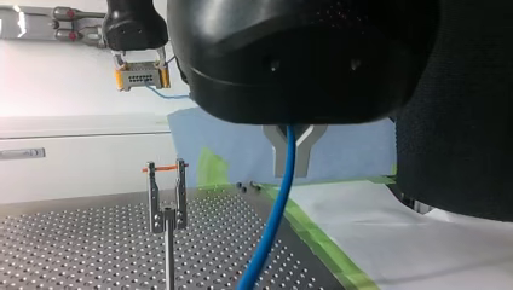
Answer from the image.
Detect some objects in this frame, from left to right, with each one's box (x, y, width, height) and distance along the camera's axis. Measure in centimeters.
1. small black object: [103, 0, 65, 51], 40.7 cm
2. metal clamp stand: [148, 158, 40, 132], 32.4 cm
3. blue cloth: [168, 108, 228, 78], 103.3 cm
4. green tape: [197, 147, 32, 40], 76.8 cm
5. green tape: [261, 176, 135, 11], 86.9 cm
6. green tape: [265, 187, 114, 103], 46.9 cm
7. white sheet: [290, 181, 223, 109], 56.0 cm

